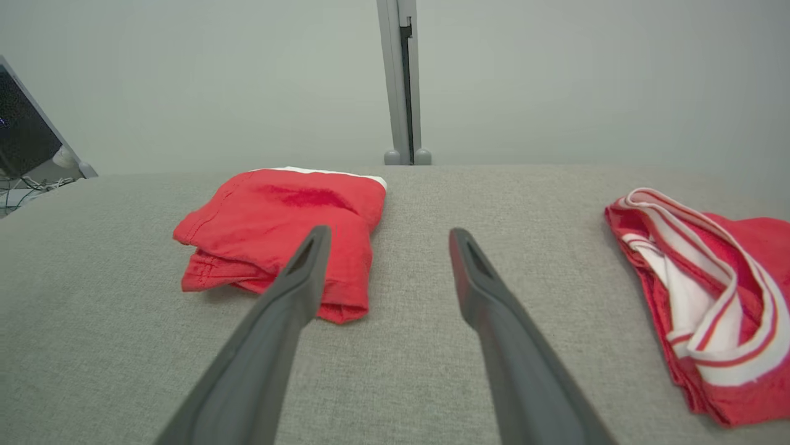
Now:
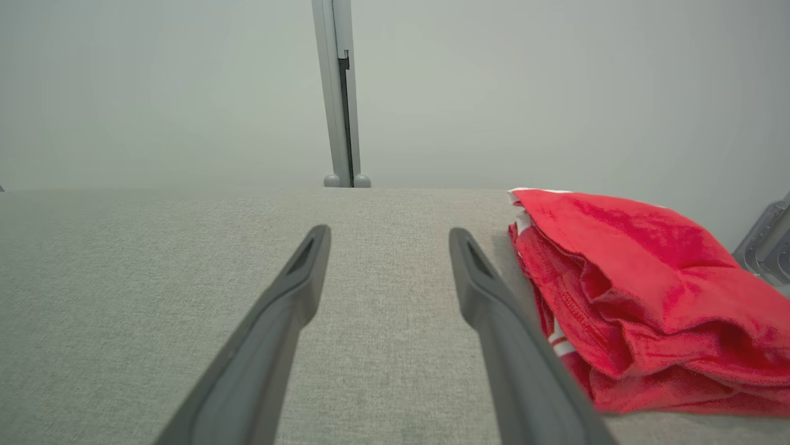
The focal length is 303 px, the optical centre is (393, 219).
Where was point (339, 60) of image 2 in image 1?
[401, 29]
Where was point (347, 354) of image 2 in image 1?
[445, 341]
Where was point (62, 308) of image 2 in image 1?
[172, 286]
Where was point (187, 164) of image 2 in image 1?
[254, 143]
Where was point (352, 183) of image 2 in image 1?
[412, 159]
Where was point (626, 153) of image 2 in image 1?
[728, 118]
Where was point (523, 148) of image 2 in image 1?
[603, 114]
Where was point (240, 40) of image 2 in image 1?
[301, 14]
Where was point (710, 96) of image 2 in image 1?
out of view
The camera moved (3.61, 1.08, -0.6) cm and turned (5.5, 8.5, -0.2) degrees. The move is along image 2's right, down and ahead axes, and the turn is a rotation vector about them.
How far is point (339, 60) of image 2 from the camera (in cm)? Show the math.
In image 1: (401, 29)
Lens distortion: small
Corrected for the turn = (401, 29) rotated by (-5.5, -8.5, 0.2) degrees = (357, 66)
Disparity in x = 357 - 339 = 18 px
Pixels from centre = 357 - 393 = -36 px
Depth = (focal length × move right - pixels from centre × move ahead) / disparity = (303 × 3.61 - (-36) × (-0.6)) / 18 = (1093.83 - 21.6) / 18 = 1072.23 / 18 = 59.6 cm
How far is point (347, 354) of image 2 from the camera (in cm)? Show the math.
In image 1: (445, 341)
Lens distortion: small
Corrected for the turn = (445, 341) rotated by (-5.5, -8.5, 0.2) degrees = (400, 374)
Disparity in x = 400 - 347 = 53 px
Pixels from centre = 400 - 393 = 7 px
Depth = (focal length × move right - pixels from centre × move ahead) / disparity = (303 × 3.61 - 7 × (-0.6)) / 53 = (1093.83 - (-4.2)) / 53 = 1098.03 / 53 = 20.7 cm
